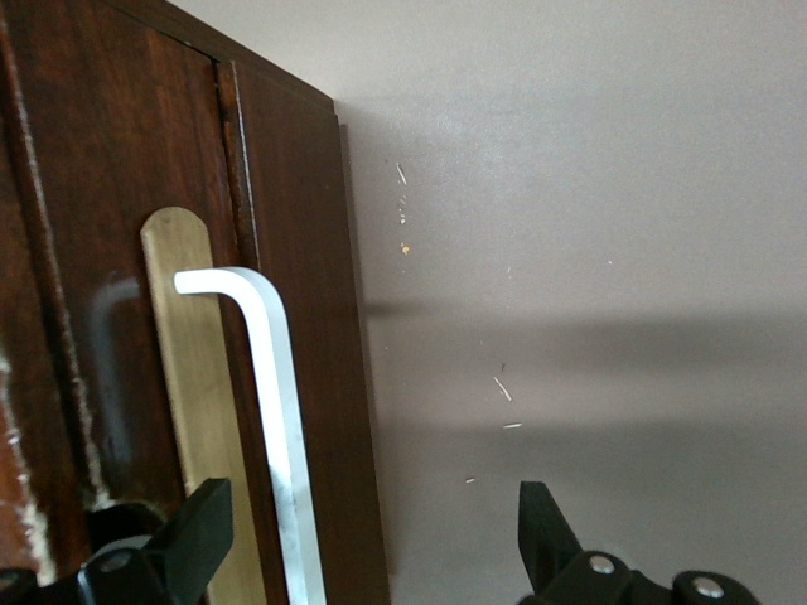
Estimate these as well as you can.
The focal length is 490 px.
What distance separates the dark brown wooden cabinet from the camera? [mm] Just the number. 139
